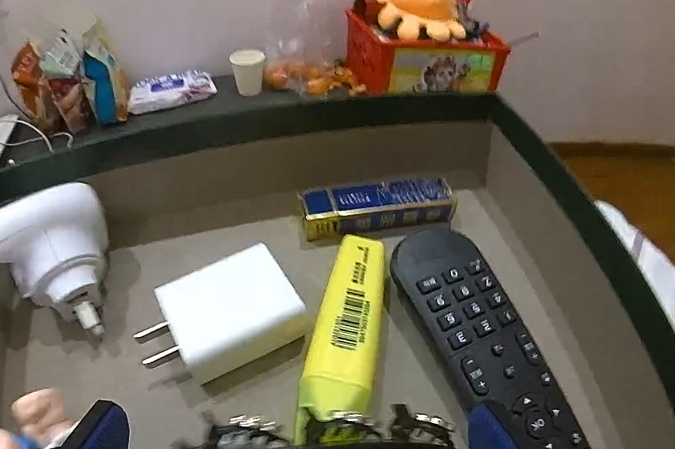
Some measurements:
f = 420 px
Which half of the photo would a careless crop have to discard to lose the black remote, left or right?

right

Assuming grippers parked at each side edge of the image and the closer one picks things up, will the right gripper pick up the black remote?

yes

